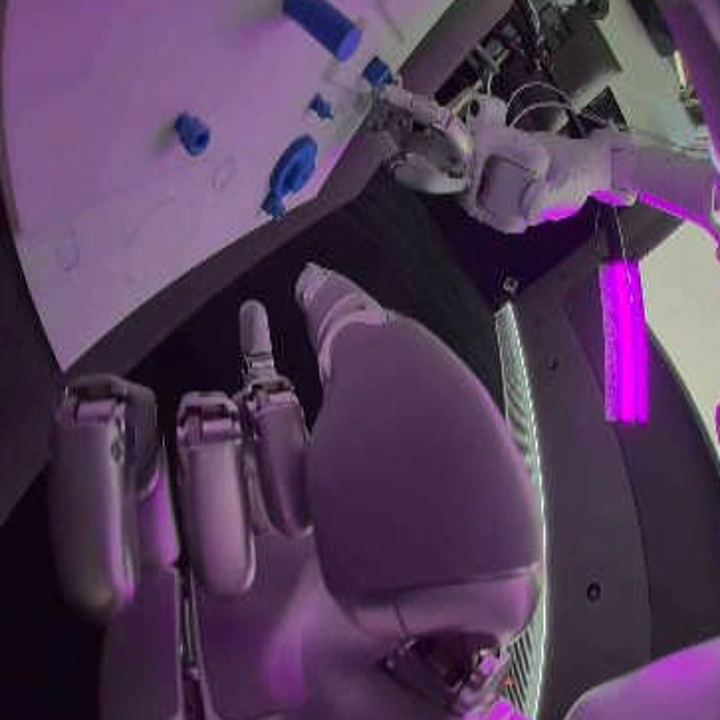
1. farther from camera: point <161, 129> or point <316, 84>?
point <316, 84>
2. Can you tell how far point <286, 121> is from the camera? Measure in centimeters.
18.4
3. Tell me the distance from the camera to point <112, 227>. Measure in centimeters.
9.9
4. What's the z-distance of point <127, 118> from the camera? Measure in centimeters.
6.8
5. Find the distance between point <167, 183> and the camera. Measure in centimeters.
12.0
